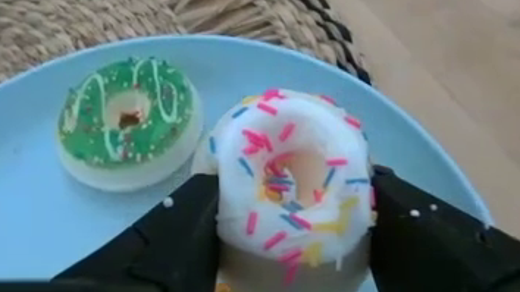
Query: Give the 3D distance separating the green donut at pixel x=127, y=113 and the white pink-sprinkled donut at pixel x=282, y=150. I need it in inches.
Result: 2.9 in
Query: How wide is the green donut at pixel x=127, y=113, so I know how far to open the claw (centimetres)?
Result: 4.4 cm
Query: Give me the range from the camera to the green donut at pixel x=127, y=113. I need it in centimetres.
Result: 15.5 cm
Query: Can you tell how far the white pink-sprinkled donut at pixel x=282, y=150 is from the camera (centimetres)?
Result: 9.9 cm
